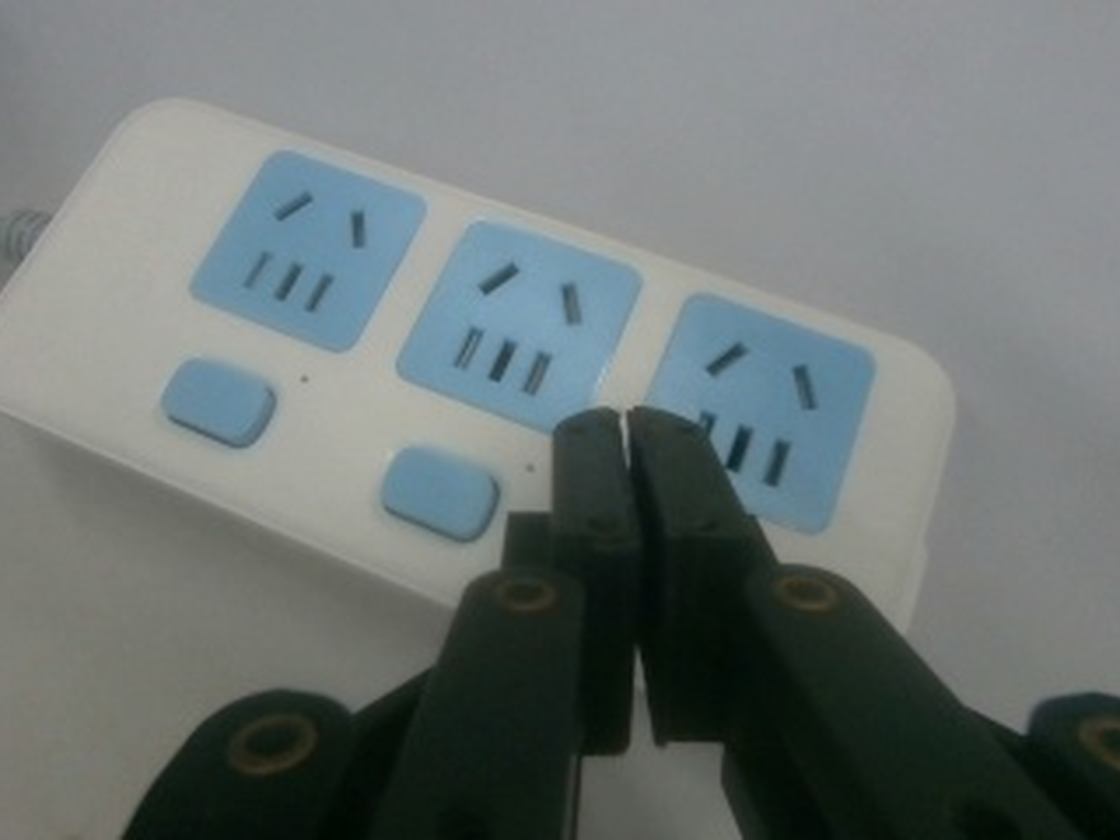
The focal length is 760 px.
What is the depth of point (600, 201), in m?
0.175
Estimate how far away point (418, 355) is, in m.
0.131
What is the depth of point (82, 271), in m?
0.140
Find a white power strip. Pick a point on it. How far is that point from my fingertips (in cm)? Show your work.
Where the fingertips would meet: at (615, 464), depth ≈ 11.2 cm
White power strip: at (306, 330), depth ≈ 13.4 cm
Forward = object depth - fingertip depth = 13.4 - 11.2 = 2.2 cm
Right of the fingertips ≈ -5.3 cm
Down from the fingertips ≈ -2.2 cm
Distance = √(forward² + right² + down²) = √(2.2² + (-5.3)² + (-2.2)²) = 6.1 cm
